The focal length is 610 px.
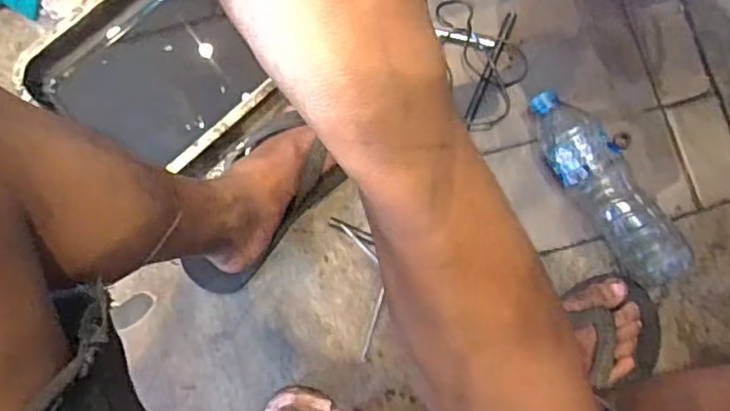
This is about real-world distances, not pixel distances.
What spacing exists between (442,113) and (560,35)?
604mm

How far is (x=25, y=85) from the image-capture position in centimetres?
65.6

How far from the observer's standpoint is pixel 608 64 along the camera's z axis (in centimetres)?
73.8

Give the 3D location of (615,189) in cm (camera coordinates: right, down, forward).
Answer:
(27.4, -2.0, 68.0)

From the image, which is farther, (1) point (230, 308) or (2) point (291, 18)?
(1) point (230, 308)

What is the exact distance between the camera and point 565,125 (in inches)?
26.50

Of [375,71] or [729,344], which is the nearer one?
[375,71]

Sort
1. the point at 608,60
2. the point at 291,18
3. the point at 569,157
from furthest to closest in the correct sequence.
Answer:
the point at 608,60
the point at 569,157
the point at 291,18

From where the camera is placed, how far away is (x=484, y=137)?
2.379 feet

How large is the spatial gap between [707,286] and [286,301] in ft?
1.552

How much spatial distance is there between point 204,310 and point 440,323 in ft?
1.584

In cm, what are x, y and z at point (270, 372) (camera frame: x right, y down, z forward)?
(-10.5, 18.1, 67.9)

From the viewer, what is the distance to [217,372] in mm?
678

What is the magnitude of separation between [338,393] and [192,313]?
18.4 centimetres

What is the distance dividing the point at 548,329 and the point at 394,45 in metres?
0.147

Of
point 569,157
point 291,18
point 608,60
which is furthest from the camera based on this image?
point 608,60

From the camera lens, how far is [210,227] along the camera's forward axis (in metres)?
0.533

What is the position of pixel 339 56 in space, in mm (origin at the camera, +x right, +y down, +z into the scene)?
(-8, -45, 180)

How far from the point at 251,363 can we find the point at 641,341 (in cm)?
42.4

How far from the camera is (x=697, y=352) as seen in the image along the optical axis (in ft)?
2.307

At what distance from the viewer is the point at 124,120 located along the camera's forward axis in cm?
74.0

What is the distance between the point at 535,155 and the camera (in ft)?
2.378

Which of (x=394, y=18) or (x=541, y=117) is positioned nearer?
(x=394, y=18)
